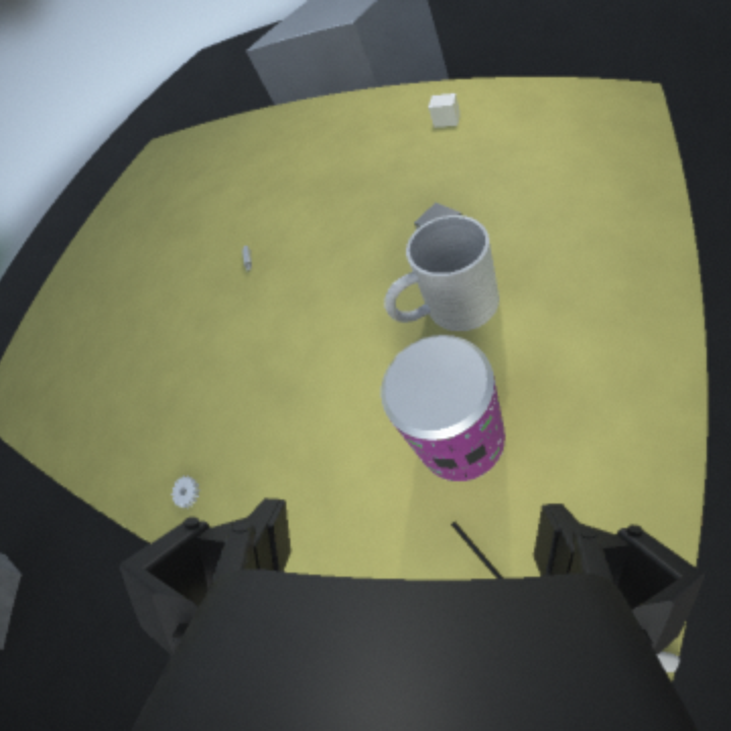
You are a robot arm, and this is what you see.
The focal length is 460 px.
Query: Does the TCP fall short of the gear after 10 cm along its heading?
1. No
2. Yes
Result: 2
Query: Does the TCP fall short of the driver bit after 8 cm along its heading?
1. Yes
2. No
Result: 1
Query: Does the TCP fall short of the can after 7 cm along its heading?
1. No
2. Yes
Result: 2
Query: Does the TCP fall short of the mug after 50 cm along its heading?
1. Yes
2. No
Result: 2
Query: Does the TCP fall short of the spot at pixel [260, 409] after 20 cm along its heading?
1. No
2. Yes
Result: 2
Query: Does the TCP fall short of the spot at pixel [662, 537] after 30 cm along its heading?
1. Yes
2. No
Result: 2
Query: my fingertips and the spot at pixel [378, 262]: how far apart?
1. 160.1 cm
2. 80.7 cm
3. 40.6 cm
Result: 3
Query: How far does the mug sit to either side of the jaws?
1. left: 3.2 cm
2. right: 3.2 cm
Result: 2
